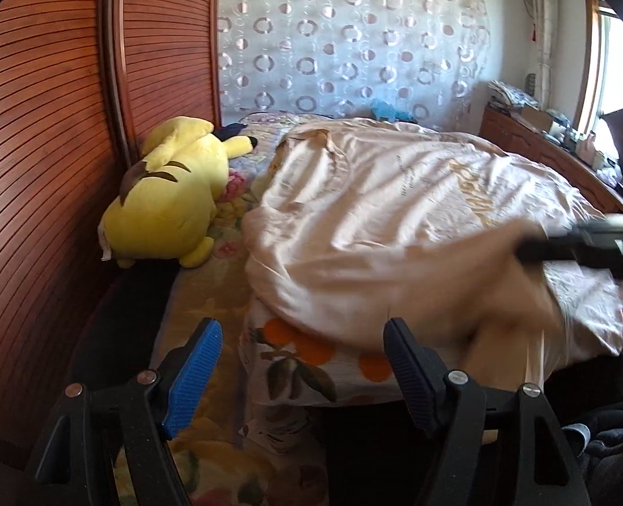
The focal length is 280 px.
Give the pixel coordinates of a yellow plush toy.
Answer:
(166, 195)

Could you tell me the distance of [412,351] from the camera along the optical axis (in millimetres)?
83

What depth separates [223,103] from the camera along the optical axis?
195.3 centimetres

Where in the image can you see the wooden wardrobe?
(41, 155)

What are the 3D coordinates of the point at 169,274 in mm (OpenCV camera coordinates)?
(-287, 44, 510)

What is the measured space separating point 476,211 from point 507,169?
10.15 inches

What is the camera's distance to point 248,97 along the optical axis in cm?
192.8

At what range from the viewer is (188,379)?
0.074 m

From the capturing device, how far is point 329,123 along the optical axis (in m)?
0.446

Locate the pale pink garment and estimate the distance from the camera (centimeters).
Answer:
(399,222), 23.8 centimeters

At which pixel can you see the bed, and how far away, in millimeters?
(208,293), 491 millimeters

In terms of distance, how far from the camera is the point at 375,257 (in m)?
0.192

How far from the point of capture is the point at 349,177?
29.7 centimetres

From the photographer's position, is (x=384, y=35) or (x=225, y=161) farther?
(x=384, y=35)

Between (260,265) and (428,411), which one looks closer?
(428,411)

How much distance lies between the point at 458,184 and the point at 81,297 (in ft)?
2.447

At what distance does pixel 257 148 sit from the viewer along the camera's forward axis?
866mm

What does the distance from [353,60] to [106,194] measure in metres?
1.957

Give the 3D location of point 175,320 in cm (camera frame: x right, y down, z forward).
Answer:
(-24.1, 12.0, 44.1)

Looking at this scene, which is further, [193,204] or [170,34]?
[170,34]

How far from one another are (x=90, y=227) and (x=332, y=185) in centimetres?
56.8
